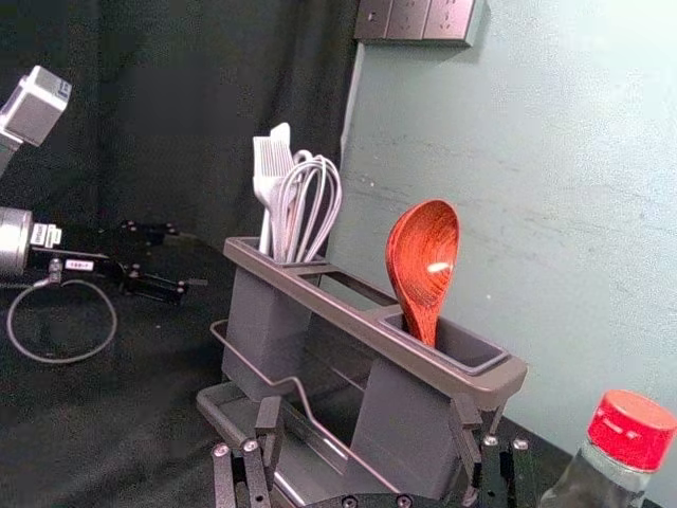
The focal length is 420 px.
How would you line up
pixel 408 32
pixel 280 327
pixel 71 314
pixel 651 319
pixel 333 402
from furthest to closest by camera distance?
pixel 408 32, pixel 651 319, pixel 71 314, pixel 333 402, pixel 280 327

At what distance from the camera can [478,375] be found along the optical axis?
0.681 feet

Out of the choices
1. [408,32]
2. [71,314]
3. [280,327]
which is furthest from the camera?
[408,32]

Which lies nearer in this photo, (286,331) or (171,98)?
(286,331)

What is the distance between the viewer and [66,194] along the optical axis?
724 mm

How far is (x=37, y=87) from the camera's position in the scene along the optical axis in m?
0.276

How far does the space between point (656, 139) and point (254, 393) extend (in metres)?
0.665

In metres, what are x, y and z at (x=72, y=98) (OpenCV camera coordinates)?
(-0.434, -0.256, 0.675)

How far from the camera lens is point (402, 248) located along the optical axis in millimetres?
248

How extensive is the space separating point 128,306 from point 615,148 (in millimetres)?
740

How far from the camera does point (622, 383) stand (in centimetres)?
66.0

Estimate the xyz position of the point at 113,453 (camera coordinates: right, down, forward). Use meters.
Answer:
(-0.165, 0.146, 0.304)

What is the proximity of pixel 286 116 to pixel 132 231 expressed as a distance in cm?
56.7

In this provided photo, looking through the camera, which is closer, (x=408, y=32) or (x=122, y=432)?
(x=122, y=432)

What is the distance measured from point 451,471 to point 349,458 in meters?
0.065

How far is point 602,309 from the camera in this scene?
0.670m

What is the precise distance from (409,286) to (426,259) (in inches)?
0.92

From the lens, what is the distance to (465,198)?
0.803 metres

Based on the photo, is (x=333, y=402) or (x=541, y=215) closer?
(x=333, y=402)

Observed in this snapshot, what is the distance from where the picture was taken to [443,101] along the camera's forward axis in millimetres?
816

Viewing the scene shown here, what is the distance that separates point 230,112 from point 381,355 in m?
0.735

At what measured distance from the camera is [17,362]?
375 millimetres

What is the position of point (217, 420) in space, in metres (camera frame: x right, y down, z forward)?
(-0.101, 0.139, 0.347)
